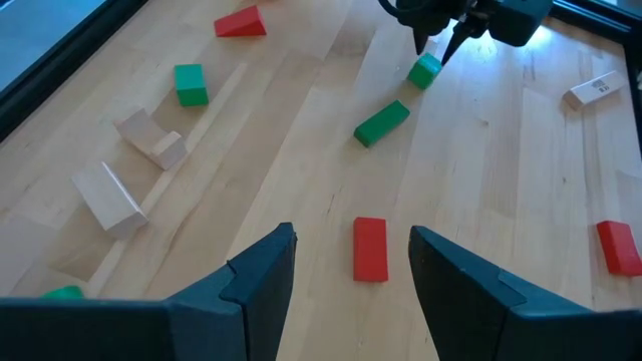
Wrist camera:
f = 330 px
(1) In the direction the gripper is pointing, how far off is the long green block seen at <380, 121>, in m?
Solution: 0.298 meters
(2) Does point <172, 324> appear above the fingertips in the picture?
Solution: no
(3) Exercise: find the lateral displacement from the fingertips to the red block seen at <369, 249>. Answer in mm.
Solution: right by 34 millimeters
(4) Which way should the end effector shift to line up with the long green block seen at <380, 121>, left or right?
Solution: right
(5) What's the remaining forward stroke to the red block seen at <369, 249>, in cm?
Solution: 18.2 centimeters
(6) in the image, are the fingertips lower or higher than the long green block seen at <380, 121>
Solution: lower
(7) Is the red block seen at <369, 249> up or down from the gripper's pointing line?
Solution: down
